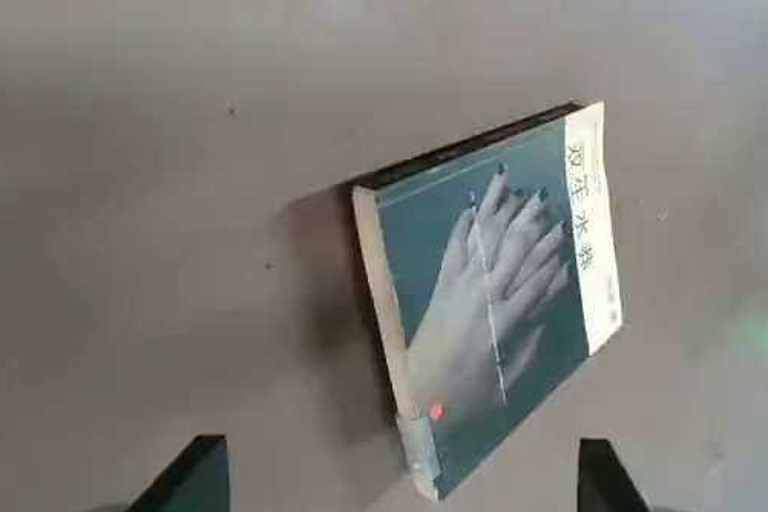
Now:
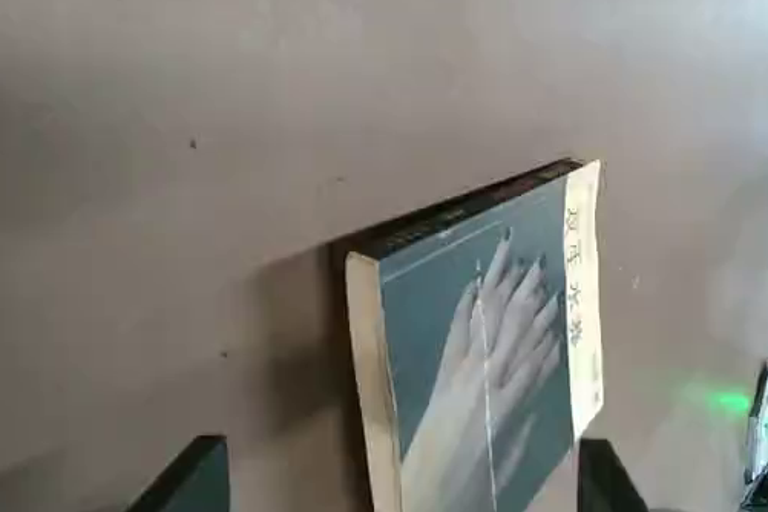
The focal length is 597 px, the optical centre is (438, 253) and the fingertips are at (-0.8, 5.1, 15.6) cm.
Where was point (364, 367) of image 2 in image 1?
[374, 277]
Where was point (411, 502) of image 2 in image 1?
[419, 383]
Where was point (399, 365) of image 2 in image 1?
[399, 273]
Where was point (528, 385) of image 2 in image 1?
[534, 300]
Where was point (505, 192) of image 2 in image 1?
[499, 134]
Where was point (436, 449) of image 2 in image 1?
[440, 344]
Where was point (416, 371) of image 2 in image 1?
[415, 280]
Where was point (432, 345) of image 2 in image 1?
[431, 261]
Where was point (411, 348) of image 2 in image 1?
[410, 262]
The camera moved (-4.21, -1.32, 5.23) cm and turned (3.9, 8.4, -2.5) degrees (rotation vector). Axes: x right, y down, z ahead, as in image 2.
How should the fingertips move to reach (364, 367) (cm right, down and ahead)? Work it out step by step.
Same point in image 1: (374, 277)
Lens distortion: small
Corrected for the turn = (374, 277) rotated by (-3.9, -8.4, 2.5) degrees = (281, 314)
Parallax in x = 281 - 364 = -83 px
Pixels from centre = 281 - 438 = -157 px
Depth = (focal length * move right - pixels from centre * move ahead) / parallax = (597 * (-4.21) - (-157) * 5.23) / (-83) = (-2513.37 - (-821.11)) / (-83) = -1692.26 / (-83) = 20.4 cm
Right of the camera = (x - centre x) * depth / focal length = (364 - 438) * 20.4 / 597 = -2.5 cm
Down from the camera = (y - centre y) * depth / focal length = (367 - 253) * 20.4 / 597 = 3.9 cm
From the fingertips = (right, down, depth) - fingertips = (-2.5, 3.9, 20.4) - (-0.8, 5.1, 15.6) = (-1.7, -1.2, 4.8) cm
Between the fingers? no
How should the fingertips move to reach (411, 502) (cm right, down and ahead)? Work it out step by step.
Same point in image 1: (419, 383)
Lens distortion: small
Corrected for the turn = (419, 383) rotated by (-3.9, -8.4, 2.5) degrees = (322, 426)
Parallax in x = 322 - 411 = -89 px
Pixels from centre = 322 - 438 = -116 px
Depth = (focal length * move right - pixels from centre * move ahead) / parallax = (597 * (-4.21) - (-116) * 5.23) / (-89) = (-2513.37 - (-606.68)) / (-89) = -1906.69 / (-89) = 21.4 cm
Right of the camera = (x - centre x) * depth / focal length = (411 - 438) * 21.4 / 597 = -1.0 cm
Down from the camera = (y - centre y) * depth / focal length = (502 - 253) * 21.4 / 597 = 8.9 cm
From the fingertips = (right, down, depth) - fingertips = (-1.0, 8.9, 21.4) - (-0.8, 5.1, 15.6) = (-0.2, 3.8, 5.8) cm
Between the fingers? no
